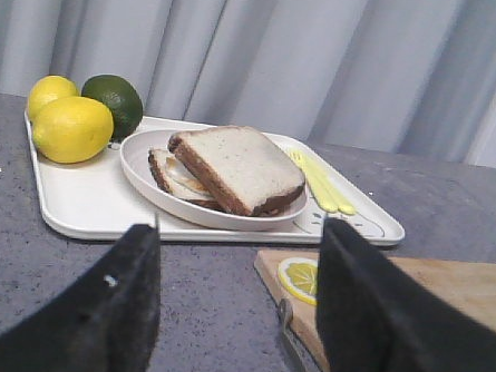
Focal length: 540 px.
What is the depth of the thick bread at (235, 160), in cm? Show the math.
Real size ≈ 10.8 cm
Endpoints: (206, 129), (280, 209)
Size in the image = √((280 - 206)² + (209 - 129)²) = 109 px
Depth = focal length · real size / size in the image = 540 · 10.8 / 109 = 53.5 cm
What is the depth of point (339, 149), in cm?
84.4
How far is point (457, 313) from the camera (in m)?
0.08
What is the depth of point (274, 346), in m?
0.38
